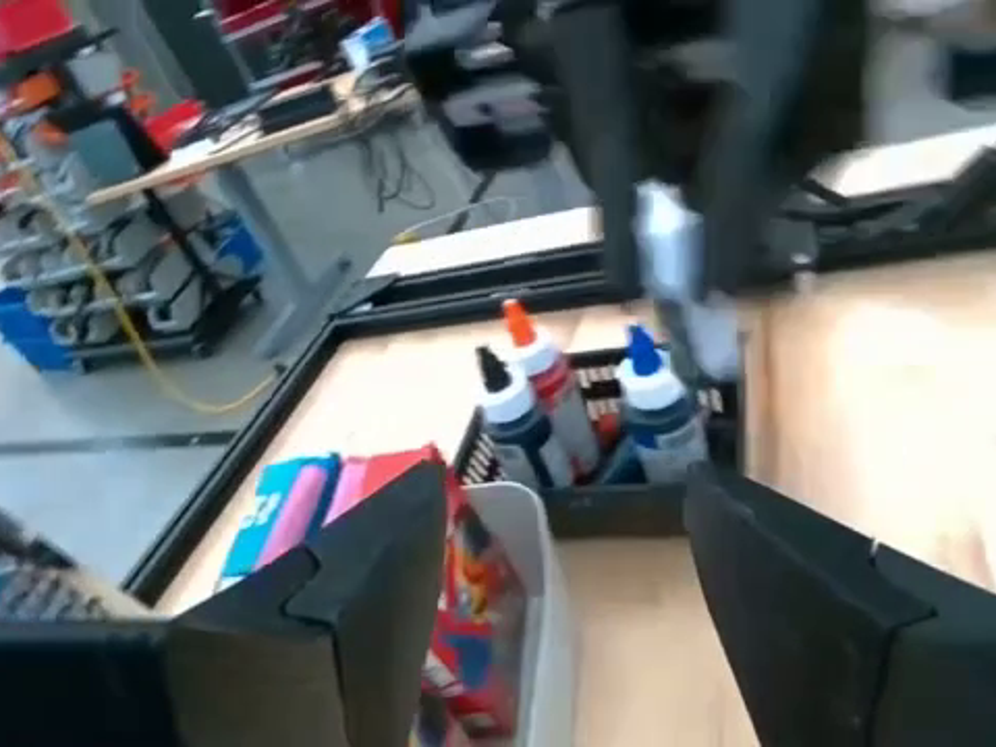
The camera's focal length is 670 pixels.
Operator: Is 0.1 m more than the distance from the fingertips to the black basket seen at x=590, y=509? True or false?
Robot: False
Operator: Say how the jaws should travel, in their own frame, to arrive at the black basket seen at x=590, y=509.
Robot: 0.030 m right, 0.124 m down, 0.203 m forward
